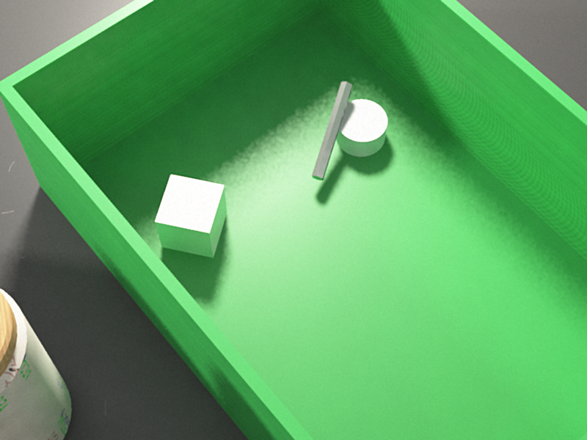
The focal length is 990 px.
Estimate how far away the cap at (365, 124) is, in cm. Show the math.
True span ≈ 4.0 cm
Edge pixels: (355, 156), (372, 102)
Apparent span = √((372 - 355)² + (156 - 102)²) = 57 px
Distance = focal length · true span / apparent span = 990 · 4.0 / 57 = 69.5 cm
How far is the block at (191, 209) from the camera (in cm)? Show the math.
True span ≈ 5.0 cm
Edge pixels: (183, 250), (198, 180)
Apparent span = √((198 - 183)² + (250 - 180)²) = 72 px
Distance = focal length · true span / apparent span = 990 · 5.0 / 72 = 68.8 cm
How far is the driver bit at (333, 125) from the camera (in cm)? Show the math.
True span ≈ 7.4 cm
Edge pixels: (316, 179), (347, 82)
Apparent span = √((347 - 316)² + (179 - 82)²) = 102 px
Distance = focal length · true span / apparent span = 990 · 7.4 / 102 = 71.8 cm
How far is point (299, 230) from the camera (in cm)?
67.9
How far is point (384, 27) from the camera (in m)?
0.703
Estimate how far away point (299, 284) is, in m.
0.660
